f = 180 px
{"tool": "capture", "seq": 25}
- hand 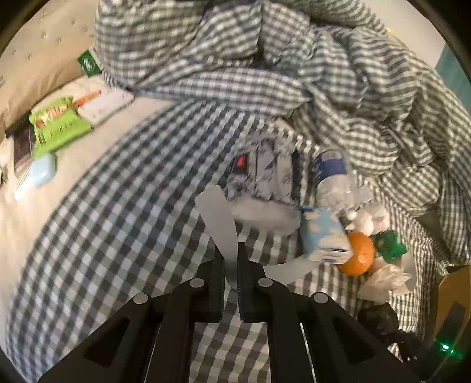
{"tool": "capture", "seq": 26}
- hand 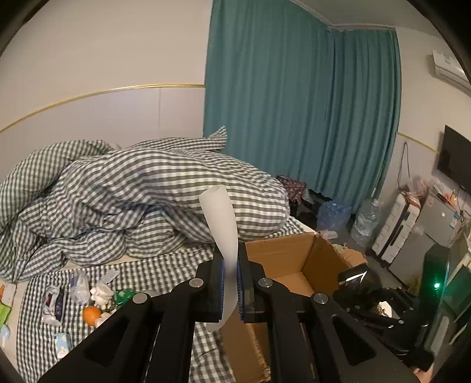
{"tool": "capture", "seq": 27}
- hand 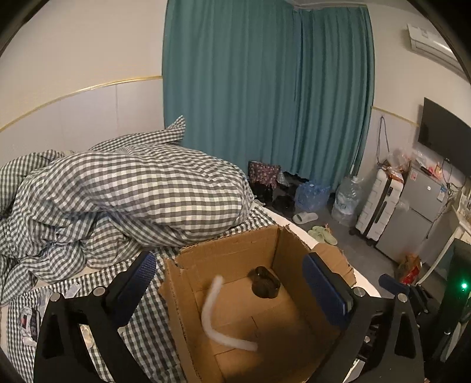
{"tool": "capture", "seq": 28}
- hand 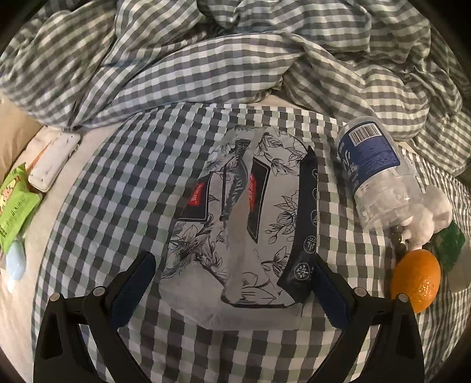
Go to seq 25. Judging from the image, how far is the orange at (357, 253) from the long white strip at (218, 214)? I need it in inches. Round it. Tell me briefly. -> Just about 7 in.
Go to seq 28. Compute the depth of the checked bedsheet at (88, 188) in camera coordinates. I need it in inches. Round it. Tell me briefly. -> 5 in, roughly.
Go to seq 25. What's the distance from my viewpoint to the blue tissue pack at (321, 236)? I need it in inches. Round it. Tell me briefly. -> 7 in.
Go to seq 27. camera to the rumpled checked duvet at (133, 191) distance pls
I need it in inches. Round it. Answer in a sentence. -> The rumpled checked duvet at (133, 191) sits about 12 in away.
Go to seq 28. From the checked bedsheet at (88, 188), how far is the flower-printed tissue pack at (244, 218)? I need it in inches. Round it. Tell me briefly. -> Best guess: 6 in.
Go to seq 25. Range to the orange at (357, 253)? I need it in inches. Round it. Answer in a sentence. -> It's about 6 in away.
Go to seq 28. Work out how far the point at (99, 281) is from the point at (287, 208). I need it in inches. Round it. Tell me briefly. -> Looks like 6 in.
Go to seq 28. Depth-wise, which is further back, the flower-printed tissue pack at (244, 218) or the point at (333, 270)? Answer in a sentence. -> The point at (333, 270), it's more distant.
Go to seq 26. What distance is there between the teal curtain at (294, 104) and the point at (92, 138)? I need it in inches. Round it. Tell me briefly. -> ~73 in
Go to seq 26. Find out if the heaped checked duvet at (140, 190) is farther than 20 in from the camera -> No.
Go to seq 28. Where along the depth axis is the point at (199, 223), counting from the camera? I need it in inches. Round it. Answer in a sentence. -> It's 4 in away.
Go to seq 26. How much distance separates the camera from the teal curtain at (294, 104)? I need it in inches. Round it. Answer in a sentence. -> It's about 64 in away.
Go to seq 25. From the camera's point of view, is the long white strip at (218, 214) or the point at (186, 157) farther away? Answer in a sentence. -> My answer is the point at (186, 157).
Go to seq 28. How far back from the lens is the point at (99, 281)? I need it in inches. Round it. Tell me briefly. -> 4 in or so.
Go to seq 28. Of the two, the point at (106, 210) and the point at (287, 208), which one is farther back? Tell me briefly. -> Farther: the point at (106, 210)
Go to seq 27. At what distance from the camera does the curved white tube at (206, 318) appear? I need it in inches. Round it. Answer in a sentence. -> I'd say 13 in.
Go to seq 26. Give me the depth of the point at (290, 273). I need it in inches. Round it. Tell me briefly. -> 19 in, roughly.
